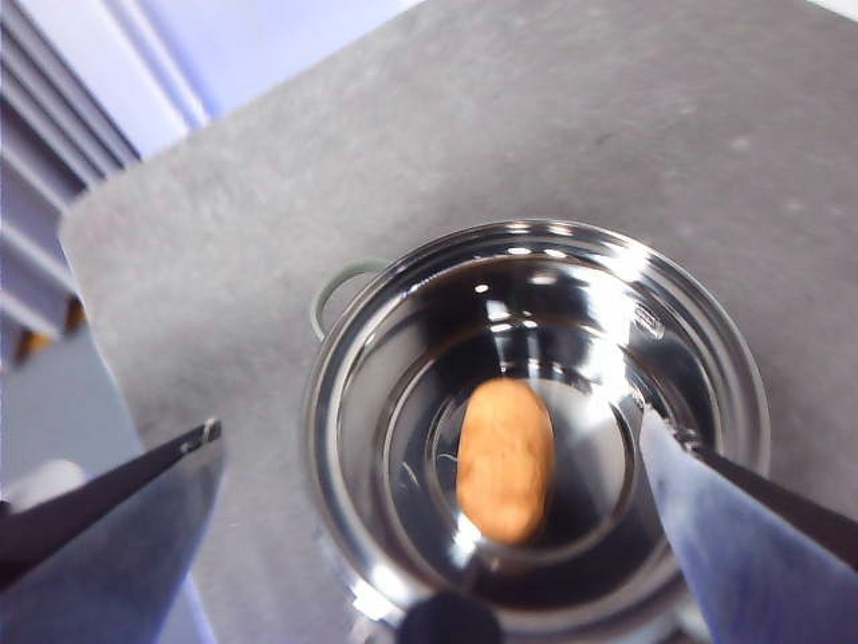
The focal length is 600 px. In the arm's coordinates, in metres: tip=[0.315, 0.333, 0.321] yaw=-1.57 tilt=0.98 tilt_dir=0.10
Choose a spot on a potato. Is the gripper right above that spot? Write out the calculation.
Potato: pixel (506, 460)
Spot straight below the gripper: (491, 612)
Gap right in the picture ≈ 0.013 m
Gap up in the picture ≈ 0.071 m
Picture right, in the arm's axes = (cos(yaw), sin(yaw)) = (cos(-1.57), sin(-1.57)) = (0.001, -1.000)
Picture up, in the arm's axes = (-sin(yaw), cos(yaw)) = (1.000, 0.001)
Move = gap right * picture right + gap up * picture up = 0.013 * (0.001, -1.000) + 0.071 * (1.000, 0.001) = (0.071, -0.013) m
Target = tip + move = (0.315, 0.333) + (0.071, -0.013) = (0.386, 0.320) m
Length of the move = sqrt(0.071^2 + (-0.013)^2) = 0.072 m
Lined up (within 0.02 m)? 0.072 >= 0.02, so no
